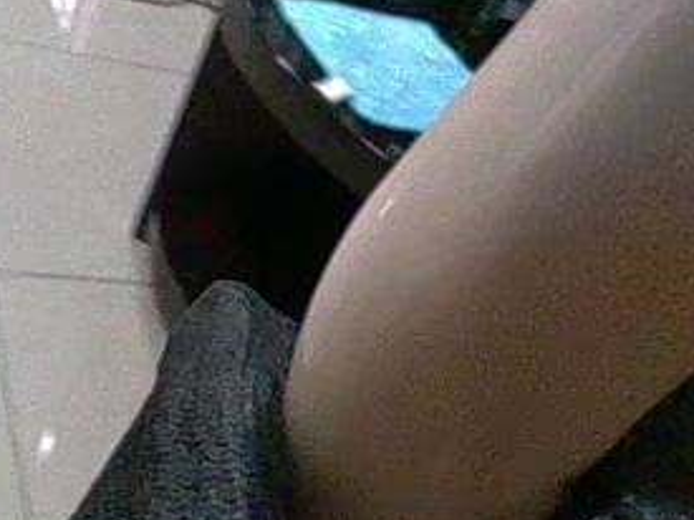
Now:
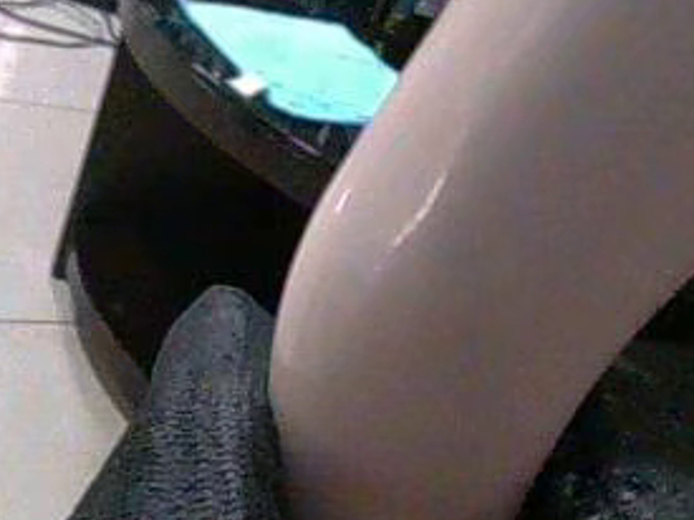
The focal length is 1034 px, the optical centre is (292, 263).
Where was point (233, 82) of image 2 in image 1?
[318, 84]
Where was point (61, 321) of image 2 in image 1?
[139, 282]
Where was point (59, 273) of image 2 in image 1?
[140, 235]
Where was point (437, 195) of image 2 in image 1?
moved
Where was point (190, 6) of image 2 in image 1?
[284, 1]
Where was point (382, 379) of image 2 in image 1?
moved
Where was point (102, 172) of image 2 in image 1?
[185, 145]
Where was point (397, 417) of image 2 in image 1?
moved
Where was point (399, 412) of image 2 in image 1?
moved
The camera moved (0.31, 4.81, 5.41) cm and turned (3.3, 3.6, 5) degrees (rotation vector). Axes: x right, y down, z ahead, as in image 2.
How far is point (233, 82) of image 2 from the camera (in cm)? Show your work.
Match in image 1: (318, 84)
Lens distortion: small
Corrected for the turn = (318, 84) rotated by (-3.3, -3.6, -5) degrees = (240, 146)
Shift in y = 146 - 82 = 64 px
Pixels from centre = 146 - 263 = -117 px
Depth = (focal length * move down - pixels from centre * move ahead) / shift = (1034 * 4.81 - (-117) * 5.41) / 64 = (4973.54 - (-632.97)) / 64 = 5606.51 / 64 = 87.6 cm
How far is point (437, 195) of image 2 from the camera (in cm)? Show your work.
Match in image 1: it moved, so can't triangulate
Depth by eye ≈ 6.4 cm
